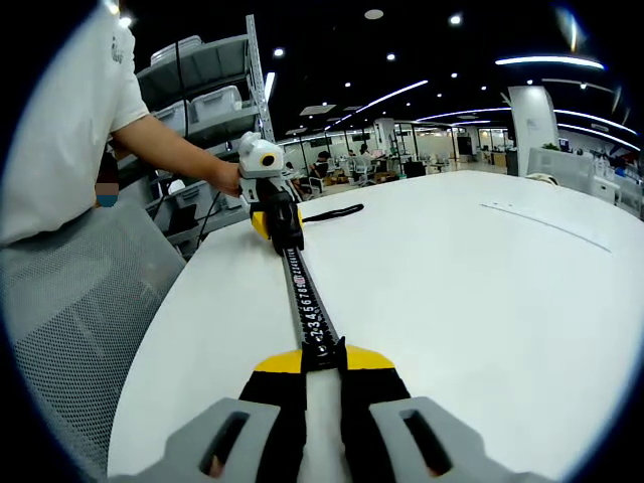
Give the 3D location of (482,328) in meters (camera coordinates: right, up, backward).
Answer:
(0.106, -0.054, -0.108)

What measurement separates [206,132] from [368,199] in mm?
1022

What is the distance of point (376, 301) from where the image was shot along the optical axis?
16.7 centimetres

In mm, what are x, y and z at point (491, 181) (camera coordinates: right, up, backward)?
(558, 227, -530)

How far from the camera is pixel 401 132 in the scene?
5019mm

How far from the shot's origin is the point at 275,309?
18.3 centimetres

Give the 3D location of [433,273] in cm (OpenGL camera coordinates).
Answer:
(10.2, -2.3, -18.3)

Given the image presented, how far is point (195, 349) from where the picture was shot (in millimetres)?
144

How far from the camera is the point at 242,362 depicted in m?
0.129

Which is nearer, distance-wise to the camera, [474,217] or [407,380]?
[407,380]

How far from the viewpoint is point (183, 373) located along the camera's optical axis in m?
0.118

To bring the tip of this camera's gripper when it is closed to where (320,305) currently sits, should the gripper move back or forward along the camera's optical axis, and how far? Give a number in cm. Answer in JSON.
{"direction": "forward", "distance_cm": 3.4}

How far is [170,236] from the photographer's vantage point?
37.89 inches

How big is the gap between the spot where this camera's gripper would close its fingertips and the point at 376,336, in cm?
3.2

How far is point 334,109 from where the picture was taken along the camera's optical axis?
16.003 ft

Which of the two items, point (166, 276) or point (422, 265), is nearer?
point (422, 265)

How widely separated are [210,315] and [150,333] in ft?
0.288

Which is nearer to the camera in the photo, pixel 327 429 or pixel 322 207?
pixel 327 429

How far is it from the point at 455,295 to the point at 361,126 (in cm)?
628.1

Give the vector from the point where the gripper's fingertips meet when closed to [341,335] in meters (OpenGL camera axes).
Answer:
(0.007, 0.002, -0.015)

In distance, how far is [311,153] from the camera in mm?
5404

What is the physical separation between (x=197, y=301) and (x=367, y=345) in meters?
0.203

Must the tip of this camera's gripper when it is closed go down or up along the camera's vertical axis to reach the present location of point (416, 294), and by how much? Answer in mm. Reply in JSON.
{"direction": "up", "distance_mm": 25}

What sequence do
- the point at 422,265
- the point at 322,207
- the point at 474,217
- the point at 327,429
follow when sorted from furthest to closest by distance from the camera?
the point at 322,207 → the point at 474,217 → the point at 422,265 → the point at 327,429

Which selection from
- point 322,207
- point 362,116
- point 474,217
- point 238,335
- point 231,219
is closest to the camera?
point 238,335

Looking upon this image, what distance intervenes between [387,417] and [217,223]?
1164 millimetres

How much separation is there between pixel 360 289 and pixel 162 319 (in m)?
0.232
